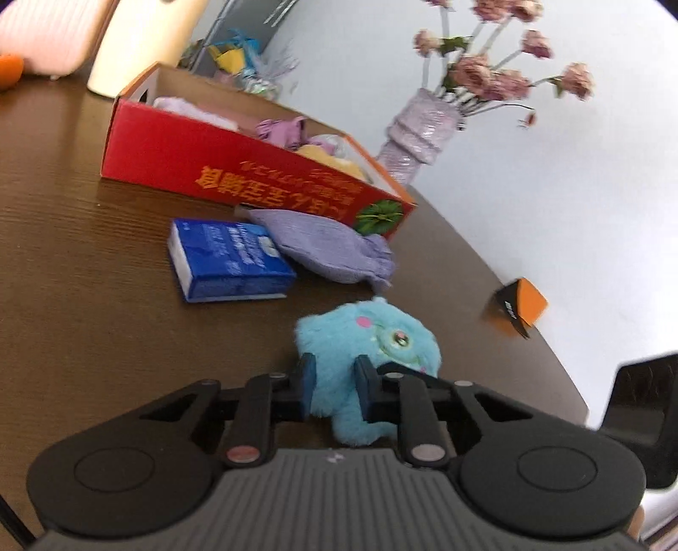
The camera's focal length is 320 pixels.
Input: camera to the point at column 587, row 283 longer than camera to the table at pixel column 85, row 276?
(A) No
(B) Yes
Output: B
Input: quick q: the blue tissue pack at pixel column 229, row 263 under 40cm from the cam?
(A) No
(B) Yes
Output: B
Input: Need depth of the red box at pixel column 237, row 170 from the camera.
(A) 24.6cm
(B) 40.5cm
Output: A
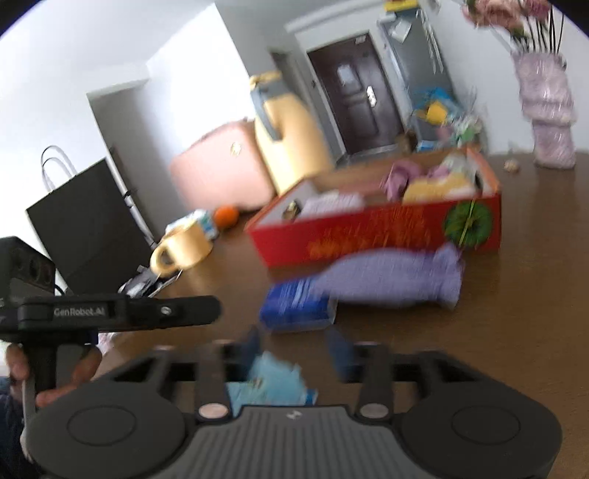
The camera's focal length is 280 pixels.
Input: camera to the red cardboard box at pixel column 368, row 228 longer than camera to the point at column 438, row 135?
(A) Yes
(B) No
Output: B
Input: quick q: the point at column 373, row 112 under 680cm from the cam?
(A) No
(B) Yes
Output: B
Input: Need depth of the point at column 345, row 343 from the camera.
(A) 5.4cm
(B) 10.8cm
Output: B
